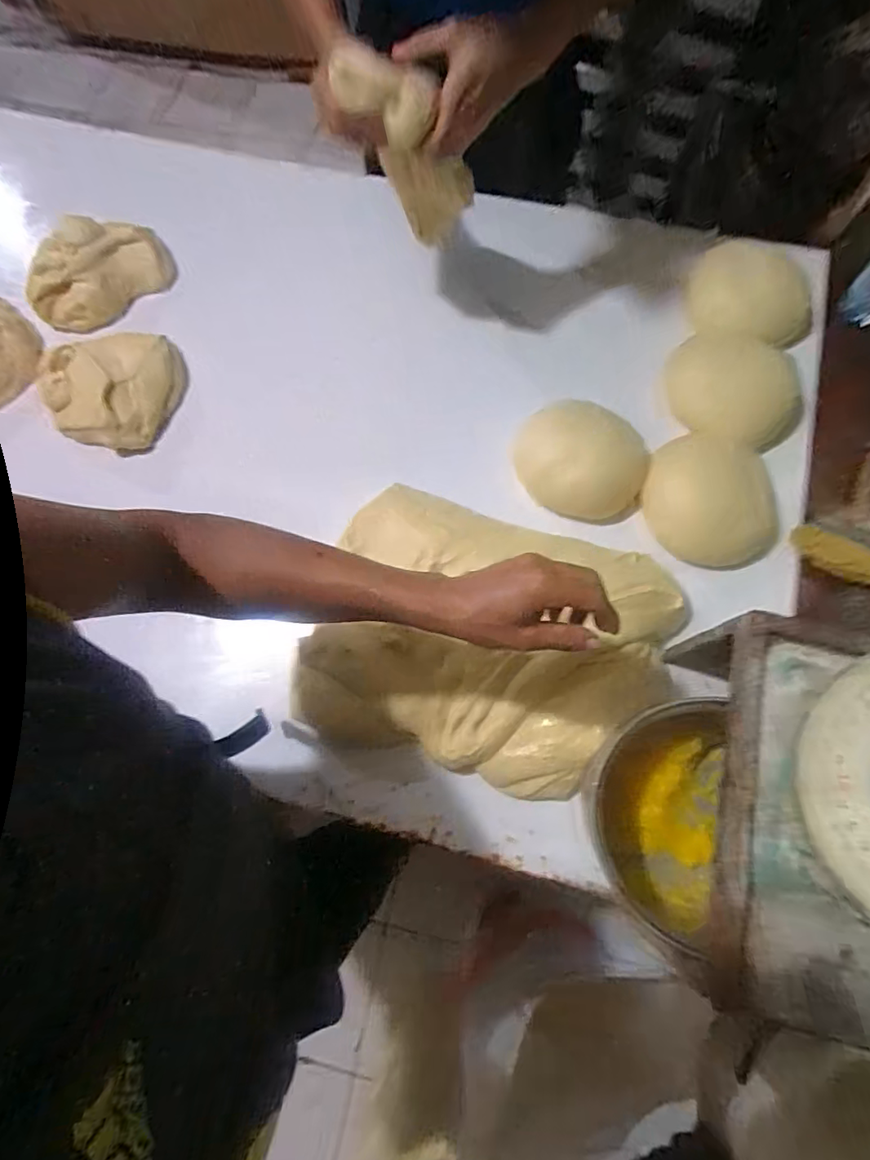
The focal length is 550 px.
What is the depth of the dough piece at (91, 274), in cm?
87.7
